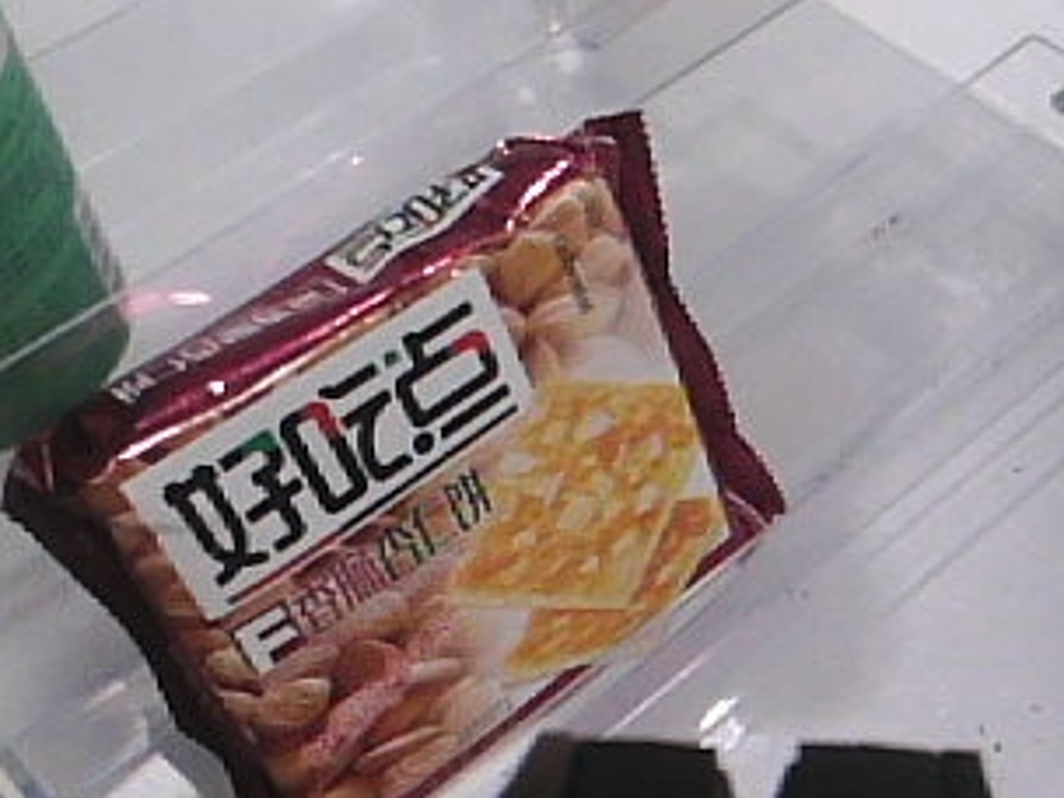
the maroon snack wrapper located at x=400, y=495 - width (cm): 13.6
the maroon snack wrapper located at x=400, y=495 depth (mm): 346
